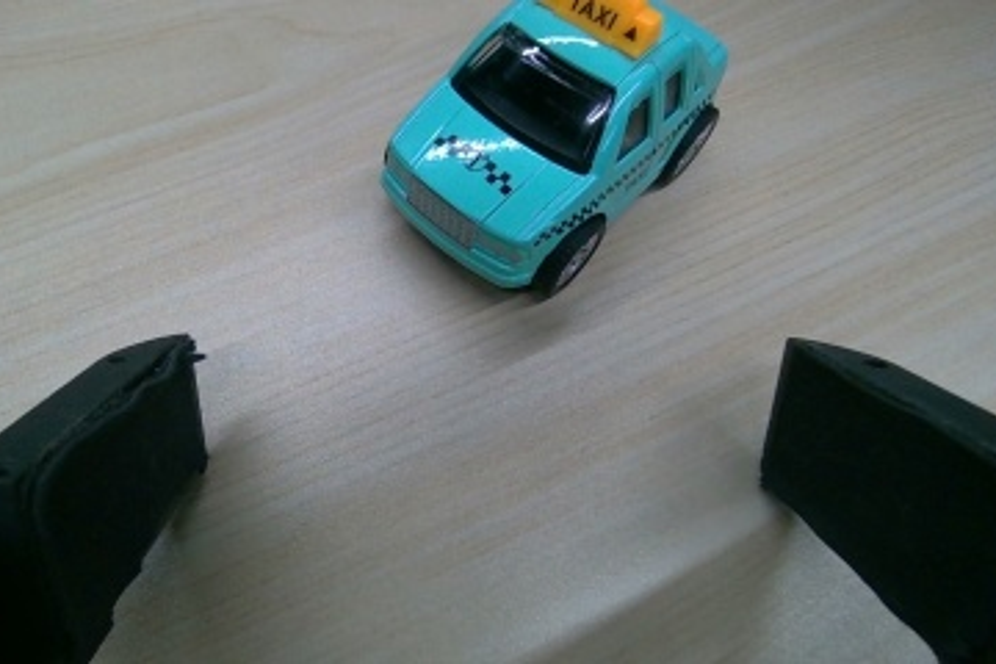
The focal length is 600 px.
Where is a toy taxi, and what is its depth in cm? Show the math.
Pixel: (554, 131)
Opposite edges: (473, 40), (632, 199)
Size in pixels = sqrt((632 - 473)**2 + (199 - 40)**2) = 225 px
True size ~ 3.7 cm
Distance = focal length * true size / size in pixels = 600 * 3.7 / 225 = 9.9 cm
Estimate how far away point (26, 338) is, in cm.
11.2
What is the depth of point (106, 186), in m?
0.127
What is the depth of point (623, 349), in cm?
11.2
